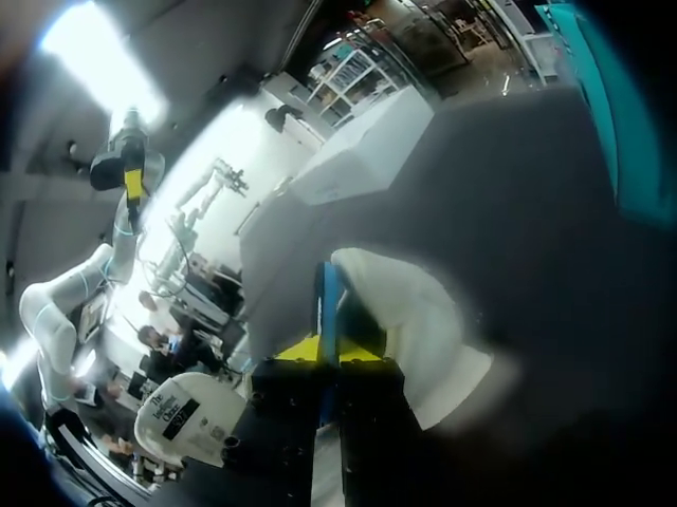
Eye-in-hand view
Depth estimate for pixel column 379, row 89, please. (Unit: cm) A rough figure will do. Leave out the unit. 272
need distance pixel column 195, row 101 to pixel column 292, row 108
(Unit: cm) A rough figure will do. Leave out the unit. 217
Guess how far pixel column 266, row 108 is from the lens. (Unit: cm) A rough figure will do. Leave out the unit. 393
